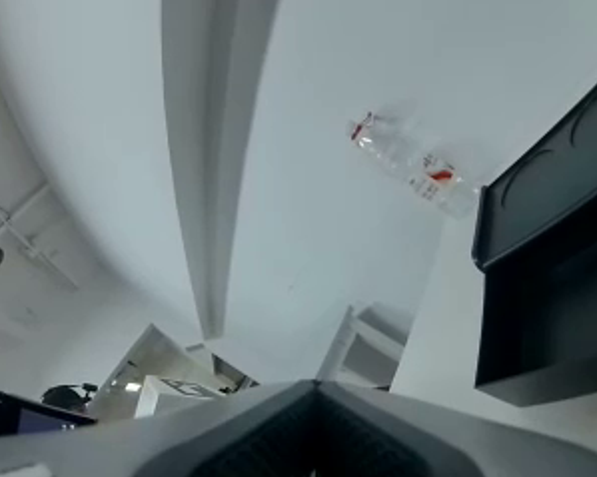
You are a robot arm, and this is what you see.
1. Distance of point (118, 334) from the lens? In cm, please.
315.1 cm
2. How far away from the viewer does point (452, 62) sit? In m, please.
0.447 m
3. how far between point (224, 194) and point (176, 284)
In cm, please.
90.6 cm
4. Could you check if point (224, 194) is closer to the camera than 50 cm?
nope
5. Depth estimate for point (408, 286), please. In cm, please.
91.2 cm
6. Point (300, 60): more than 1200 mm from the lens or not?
nope
